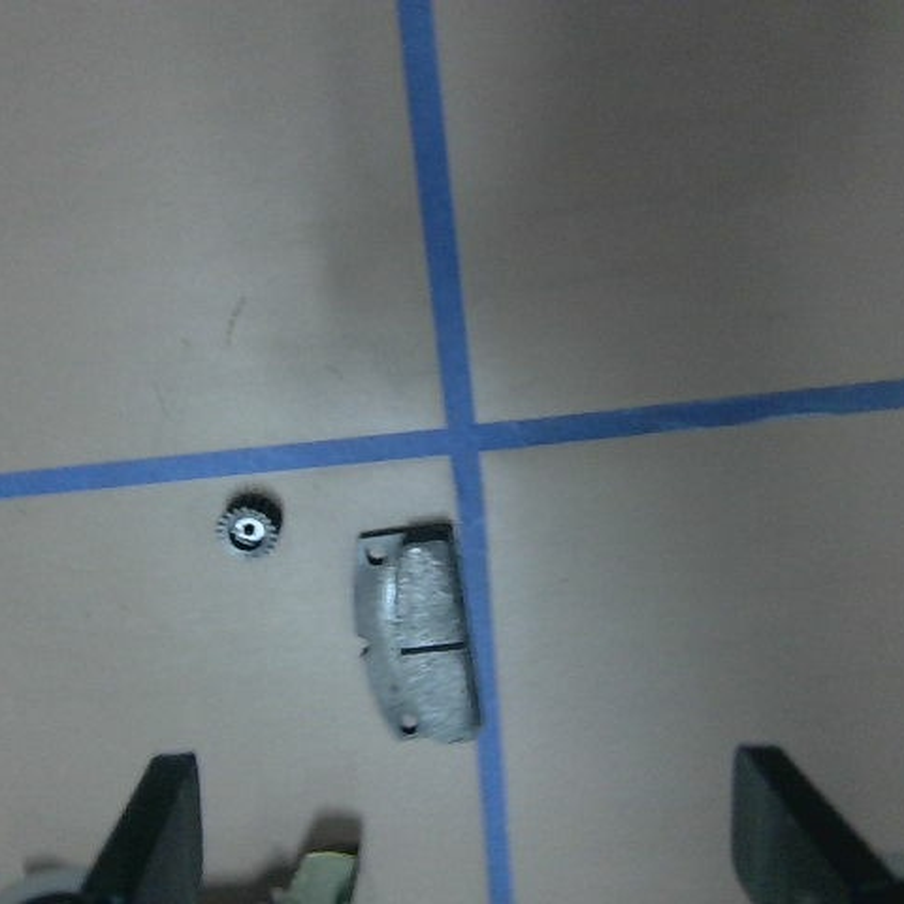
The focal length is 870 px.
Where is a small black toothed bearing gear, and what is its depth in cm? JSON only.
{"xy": [247, 526], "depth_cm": 31.0}
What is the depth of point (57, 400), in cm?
30.2
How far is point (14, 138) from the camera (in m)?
0.269
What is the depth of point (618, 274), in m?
0.273
